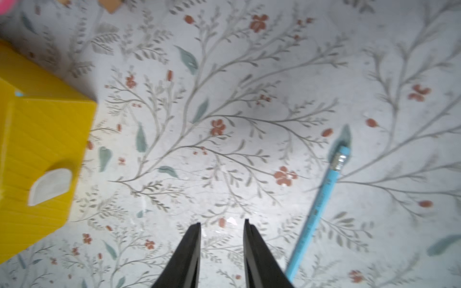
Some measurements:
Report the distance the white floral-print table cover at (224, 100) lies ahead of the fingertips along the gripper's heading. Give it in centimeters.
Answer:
9 centimeters.
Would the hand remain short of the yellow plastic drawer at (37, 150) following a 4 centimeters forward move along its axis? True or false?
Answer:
True.
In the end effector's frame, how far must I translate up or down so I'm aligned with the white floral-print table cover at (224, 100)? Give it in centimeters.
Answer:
Up by 5 centimeters.
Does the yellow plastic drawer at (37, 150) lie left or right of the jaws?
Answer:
Left.
